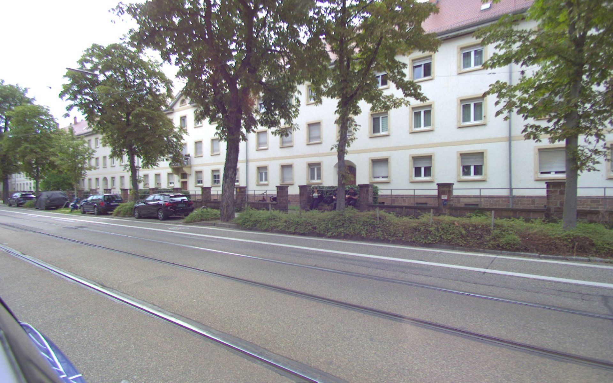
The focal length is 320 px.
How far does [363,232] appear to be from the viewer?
9882 millimetres

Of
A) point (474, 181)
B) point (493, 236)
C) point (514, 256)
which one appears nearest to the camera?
point (514, 256)

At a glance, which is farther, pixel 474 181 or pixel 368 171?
pixel 368 171

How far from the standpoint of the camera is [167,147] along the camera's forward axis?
63.8ft

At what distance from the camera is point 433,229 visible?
8703 mm

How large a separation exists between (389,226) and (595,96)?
18.6ft

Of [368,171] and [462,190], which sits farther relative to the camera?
[368,171]

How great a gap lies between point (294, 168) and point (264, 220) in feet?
42.8

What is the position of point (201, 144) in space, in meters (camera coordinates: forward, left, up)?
(32.58, 10.22, 4.53)

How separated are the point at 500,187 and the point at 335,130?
10969mm

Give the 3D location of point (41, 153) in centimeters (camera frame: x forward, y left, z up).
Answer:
(3214, 2623, 366)

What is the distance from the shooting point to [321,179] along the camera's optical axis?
78.1ft

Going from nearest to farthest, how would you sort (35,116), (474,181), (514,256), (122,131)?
(514,256) → (474,181) → (122,131) → (35,116)

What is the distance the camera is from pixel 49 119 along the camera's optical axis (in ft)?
113

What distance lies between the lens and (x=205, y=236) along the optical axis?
429 inches

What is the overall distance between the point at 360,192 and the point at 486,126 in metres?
7.90

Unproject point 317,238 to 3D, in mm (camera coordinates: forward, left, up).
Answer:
(10327, -525, -1532)

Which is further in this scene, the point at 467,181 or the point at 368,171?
the point at 368,171

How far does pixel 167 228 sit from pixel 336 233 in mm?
7735

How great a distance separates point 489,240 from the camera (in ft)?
26.3

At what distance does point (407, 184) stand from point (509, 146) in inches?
223

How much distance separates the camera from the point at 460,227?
28.7ft

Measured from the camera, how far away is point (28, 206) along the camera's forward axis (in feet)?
107
